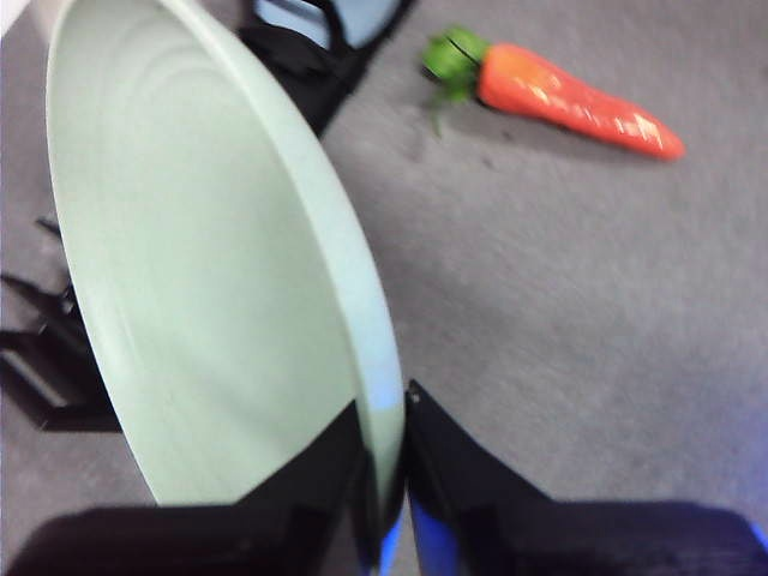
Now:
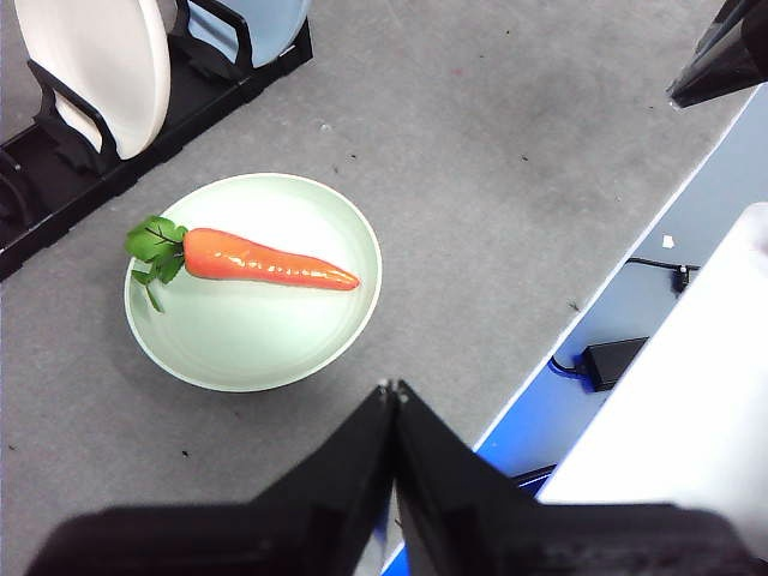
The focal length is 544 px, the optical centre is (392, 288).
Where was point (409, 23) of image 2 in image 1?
out of view
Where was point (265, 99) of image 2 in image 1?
[375, 75]
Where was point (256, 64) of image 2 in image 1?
[353, 36]
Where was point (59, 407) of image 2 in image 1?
hidden
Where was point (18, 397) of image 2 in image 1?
hidden
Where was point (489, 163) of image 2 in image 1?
[715, 89]
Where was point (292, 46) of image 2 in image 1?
out of view
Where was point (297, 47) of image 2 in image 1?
out of view
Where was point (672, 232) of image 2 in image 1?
out of view
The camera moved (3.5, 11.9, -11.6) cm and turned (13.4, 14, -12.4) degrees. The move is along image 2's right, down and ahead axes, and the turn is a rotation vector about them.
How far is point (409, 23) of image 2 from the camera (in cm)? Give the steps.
In image 1: out of view, so can't triangulate
Depth by eye ≈ 62.3 cm
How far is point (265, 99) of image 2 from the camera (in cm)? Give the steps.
In image 1: (375, 75)
Lens distortion: small
Corrected for the turn = (375, 75) rotated by (-13.4, -14, 12.4) degrees = (276, 195)
Parallax in y = 195 − 99 = 96 px
Pixels from centre = 195 − 288 = -93 px
Depth = (focal length × move down − pixels from centre × move ahead) / parallax = (544 × 11.9 − (-93) × (-11.6)) / 96 = (6473.6 − 1078.8) / 96 = 5394.8 / 96 = 56.2 cm
